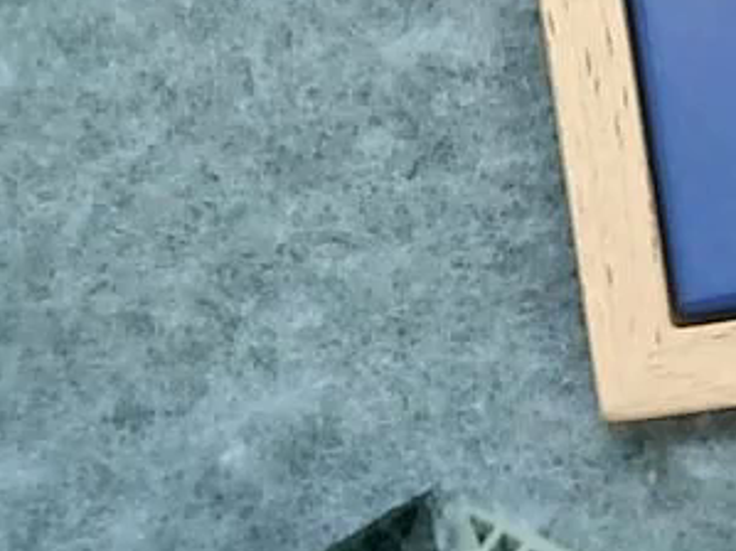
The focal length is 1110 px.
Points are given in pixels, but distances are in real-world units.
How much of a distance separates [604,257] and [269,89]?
4.8 cm

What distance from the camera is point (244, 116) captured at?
0.145 metres

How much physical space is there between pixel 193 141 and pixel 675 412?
0.069 m

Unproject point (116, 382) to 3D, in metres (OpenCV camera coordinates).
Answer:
(-0.031, 0.014, 0.143)

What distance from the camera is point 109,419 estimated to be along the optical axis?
0.143 m

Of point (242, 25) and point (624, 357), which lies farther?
point (242, 25)

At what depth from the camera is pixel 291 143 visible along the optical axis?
14.4 cm

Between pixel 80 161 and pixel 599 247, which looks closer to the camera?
pixel 599 247

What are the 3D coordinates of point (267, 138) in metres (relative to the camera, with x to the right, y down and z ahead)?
(-0.012, -0.017, 0.144)

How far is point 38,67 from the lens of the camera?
0.496ft

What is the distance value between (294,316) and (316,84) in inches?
1.15

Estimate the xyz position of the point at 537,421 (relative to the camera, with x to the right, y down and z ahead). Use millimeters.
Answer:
(21, 18, 133)

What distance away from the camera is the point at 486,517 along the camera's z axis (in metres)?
0.125

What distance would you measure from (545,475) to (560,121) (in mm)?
42

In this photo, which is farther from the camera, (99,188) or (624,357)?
(99,188)

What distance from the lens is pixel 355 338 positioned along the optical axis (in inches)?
5.46

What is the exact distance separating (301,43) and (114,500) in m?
0.062

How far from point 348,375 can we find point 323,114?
0.108 ft

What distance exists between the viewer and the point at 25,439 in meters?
0.145

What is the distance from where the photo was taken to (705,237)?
0.404 feet

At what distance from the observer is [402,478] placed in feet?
0.443
